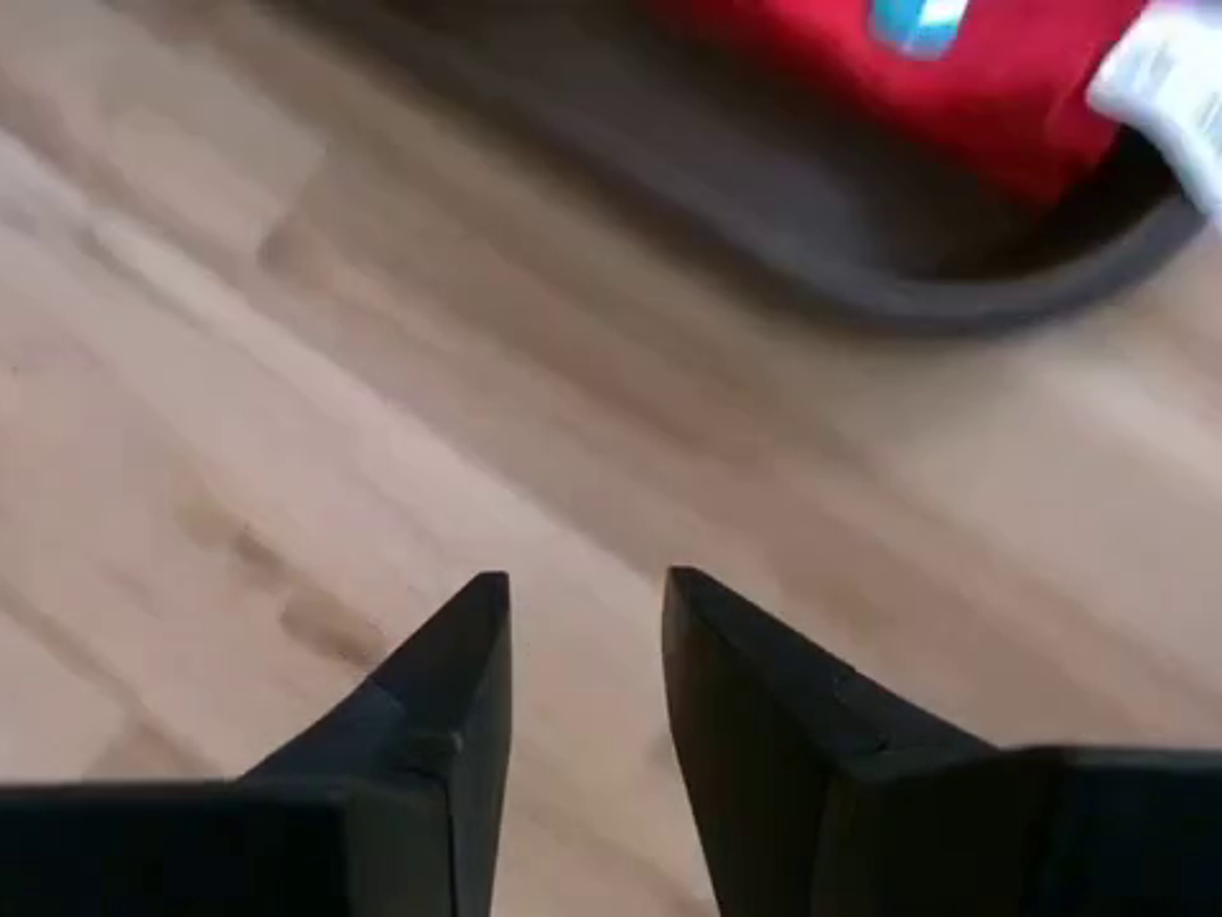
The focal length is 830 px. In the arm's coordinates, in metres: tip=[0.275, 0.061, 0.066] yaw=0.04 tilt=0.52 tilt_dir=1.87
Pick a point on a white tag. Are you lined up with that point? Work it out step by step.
White tag: at (1202, 115)
Where the gripper would land: (597, 590)
Gap right in the image ≈ 0.122 m
Gap up in the image ≈ 0.095 m
Image right, in the arm's axes = (cos(yaw), sin(yaw)) = (cos(0.04), sin(0.04)) = (0.999, 0.040)
Image up, in the arm's axes = (-sin(yaw), cos(yaw)) = (-0.040, 0.999)
Move = gap right × image right + gap up × image up = 0.122 × (0.999, 0.040) + 0.095 × (-0.040, 0.999) = (0.118, 0.100) m
Goal = tip + move = (0.275, 0.061) + (0.118, 0.100) = (0.393, 0.161) m
Length of the move = √(0.118² + 0.100²) = 0.155 m
Lined up (within 0.02 m)? 0.155 ≥ 0.02, so no
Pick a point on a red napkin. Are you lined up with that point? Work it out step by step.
Red napkin: at (973, 90)
Where the gripper would land: (597, 590)
Gap right in the image ≈ 0.083 m
Gap up in the image ≈ 0.109 m
Image right, in the arm's axes = (cos(yaw), sin(yaw)) = (cos(0.04), sin(0.04)) = (0.999, 0.040)
Image up, in the arm's axes = (-sin(yaw), cos(yaw)) = (-0.040, 0.999)
Move = gap right × image right + gap up × image up = 0.083 × (0.999, 0.040) + 0.109 × (-0.040, 0.999) = (0.079, 0.112) m
Goal = tip + move = (0.275, 0.061) + (0.079, 0.112) = (0.354, 0.173) m
Length of the move = √(0.079² + 0.112²) = 0.137 m
Lined up (within 0.02 m)? 0.137 ≥ 0.02, so no
